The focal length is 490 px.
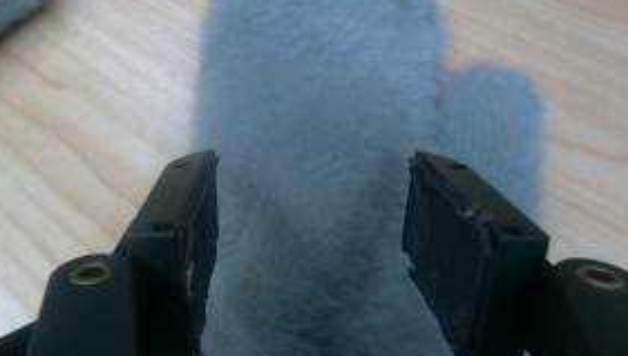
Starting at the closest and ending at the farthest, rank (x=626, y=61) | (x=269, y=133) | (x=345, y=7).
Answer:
(x=269, y=133)
(x=345, y=7)
(x=626, y=61)

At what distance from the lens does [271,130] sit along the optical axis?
127mm

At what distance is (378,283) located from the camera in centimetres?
10.7

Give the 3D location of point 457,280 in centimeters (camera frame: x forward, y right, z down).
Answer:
(7.5, 2.1, 1.5)

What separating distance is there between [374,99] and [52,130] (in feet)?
0.363

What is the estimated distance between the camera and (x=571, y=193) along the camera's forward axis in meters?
0.171

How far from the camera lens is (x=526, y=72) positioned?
191 millimetres

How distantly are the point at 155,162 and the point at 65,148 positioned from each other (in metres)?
0.032

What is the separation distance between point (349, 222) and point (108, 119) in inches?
4.00

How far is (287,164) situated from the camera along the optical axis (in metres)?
0.120

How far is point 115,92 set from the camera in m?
0.169

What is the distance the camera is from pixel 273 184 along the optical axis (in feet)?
0.386

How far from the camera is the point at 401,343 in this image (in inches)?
4.08

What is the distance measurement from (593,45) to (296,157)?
14.5cm

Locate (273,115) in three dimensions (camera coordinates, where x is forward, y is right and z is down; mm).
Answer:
(130, -11, -17)

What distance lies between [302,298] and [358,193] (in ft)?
0.091

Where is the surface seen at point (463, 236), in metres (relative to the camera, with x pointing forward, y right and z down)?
(0.073, 0.021, 0.008)

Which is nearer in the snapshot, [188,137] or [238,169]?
[238,169]

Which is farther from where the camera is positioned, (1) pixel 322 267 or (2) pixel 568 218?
(2) pixel 568 218

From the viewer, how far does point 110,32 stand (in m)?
0.179

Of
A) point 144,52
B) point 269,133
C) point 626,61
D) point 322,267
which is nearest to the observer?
point 322,267

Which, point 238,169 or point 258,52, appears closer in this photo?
point 238,169

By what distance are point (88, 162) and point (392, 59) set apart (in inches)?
4.10
